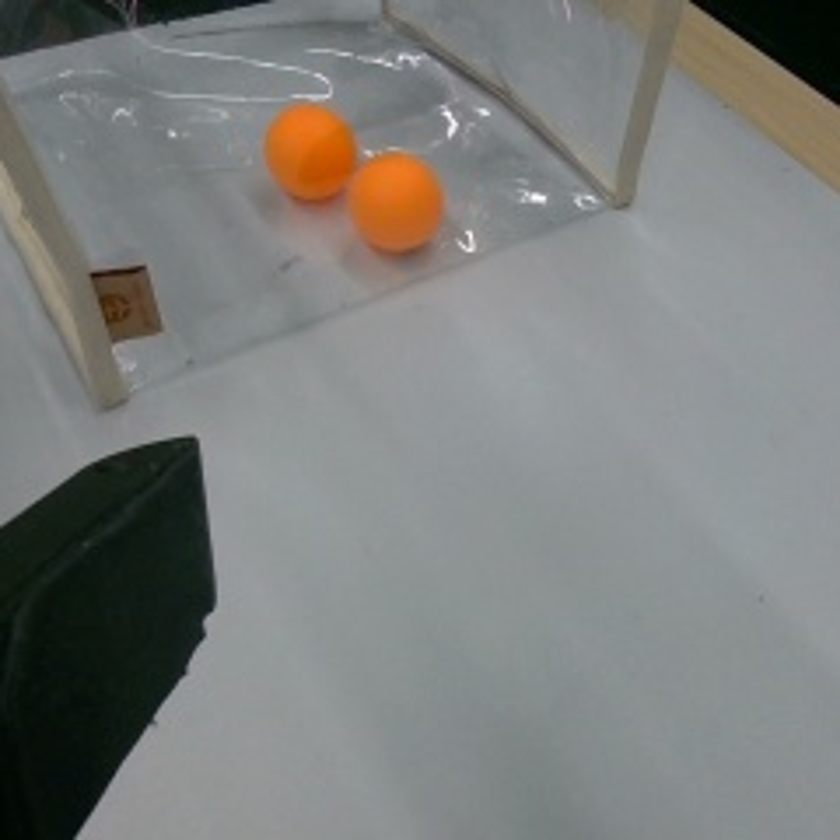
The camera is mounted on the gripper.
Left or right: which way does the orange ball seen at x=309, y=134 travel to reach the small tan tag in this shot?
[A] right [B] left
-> B
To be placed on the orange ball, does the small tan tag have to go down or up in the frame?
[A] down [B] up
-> B
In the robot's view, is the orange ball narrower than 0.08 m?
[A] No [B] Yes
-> B
